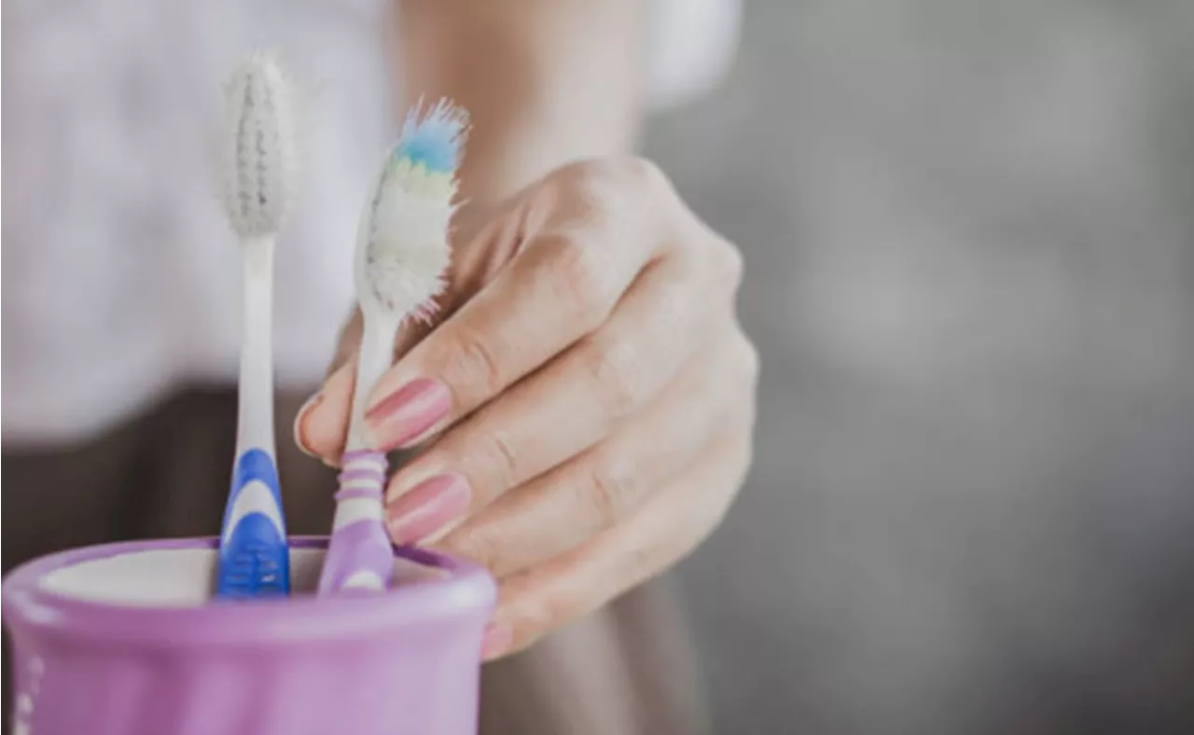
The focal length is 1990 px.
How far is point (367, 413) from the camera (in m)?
0.38
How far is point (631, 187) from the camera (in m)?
0.47
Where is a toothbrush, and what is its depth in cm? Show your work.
Pixel: (255, 398)
Endpoints: (255, 594), (259, 55)
Apparent size = √((259 - 255)² + (594 - 55)²) = 539 px
Actual size ≈ 10.3 cm
Distance from the camera = focal length · actual size / apparent size = 1990 · 10.3 / 539 = 38.0 cm
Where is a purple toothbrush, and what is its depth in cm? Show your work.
Pixel: (383, 309)
Endpoints: (344, 589), (440, 102)
Apparent size = √((440 - 344)² + (589 - 102)²) = 496 px
Actual size ≈ 9.5 cm
Distance from the camera = focal length · actual size / apparent size = 1990 · 9.5 / 496 = 38.1 cm
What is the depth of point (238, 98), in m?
0.38
